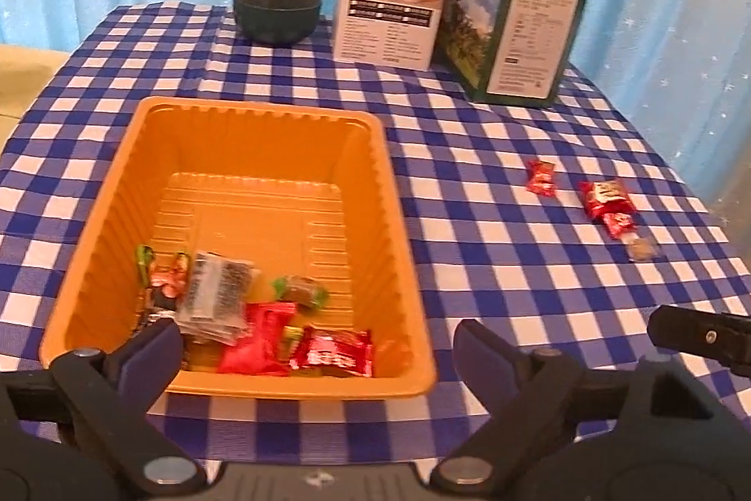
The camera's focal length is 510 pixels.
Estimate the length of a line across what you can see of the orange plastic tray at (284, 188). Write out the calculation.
True size ≈ 21.4 cm
Edges: (80, 238), (412, 262)
Size in the image = √((412 − 80)² + (262 − 238)²) = 333 px
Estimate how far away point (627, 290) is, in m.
0.401
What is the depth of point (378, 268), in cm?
34.3
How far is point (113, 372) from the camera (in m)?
0.093
